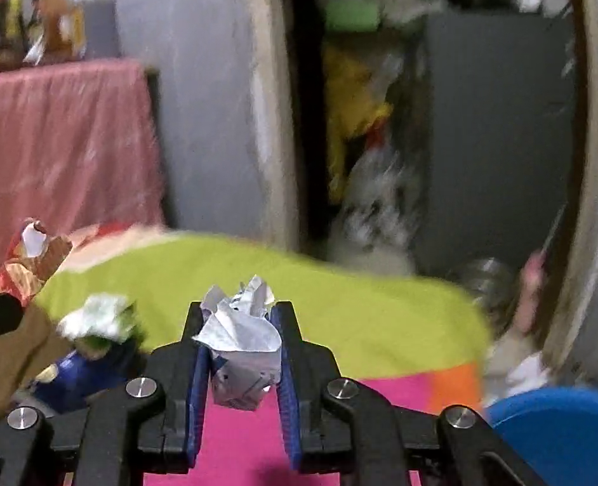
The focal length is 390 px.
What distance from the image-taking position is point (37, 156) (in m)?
0.426

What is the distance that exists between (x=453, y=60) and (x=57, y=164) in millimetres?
960

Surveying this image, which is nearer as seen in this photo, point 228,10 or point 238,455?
point 238,455

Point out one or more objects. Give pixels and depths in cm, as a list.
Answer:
- white-green wad [103, 323]: 23.6 cm
- blue packet [77, 377]: 21.5 cm
- crumpled white paper wad [242, 342]: 10.5 cm

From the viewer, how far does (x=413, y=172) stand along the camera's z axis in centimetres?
132.6

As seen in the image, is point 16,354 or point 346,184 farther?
point 346,184

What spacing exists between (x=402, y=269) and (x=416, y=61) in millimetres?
702

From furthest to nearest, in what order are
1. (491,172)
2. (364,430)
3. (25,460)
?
(491,172) > (364,430) > (25,460)

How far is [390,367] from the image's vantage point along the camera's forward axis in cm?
23.3

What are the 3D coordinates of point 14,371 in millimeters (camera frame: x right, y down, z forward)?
(-211, 105, 229)

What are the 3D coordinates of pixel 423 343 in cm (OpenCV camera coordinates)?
(8.2, 6.5, 24.0)

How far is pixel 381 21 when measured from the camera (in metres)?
1.573

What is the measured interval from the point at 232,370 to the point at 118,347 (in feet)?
0.594

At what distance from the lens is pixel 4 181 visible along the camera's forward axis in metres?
0.378

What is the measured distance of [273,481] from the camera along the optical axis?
17.4 centimetres

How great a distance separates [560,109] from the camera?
2.958 ft

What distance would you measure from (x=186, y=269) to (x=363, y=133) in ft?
4.540

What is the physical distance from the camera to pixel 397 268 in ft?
4.509
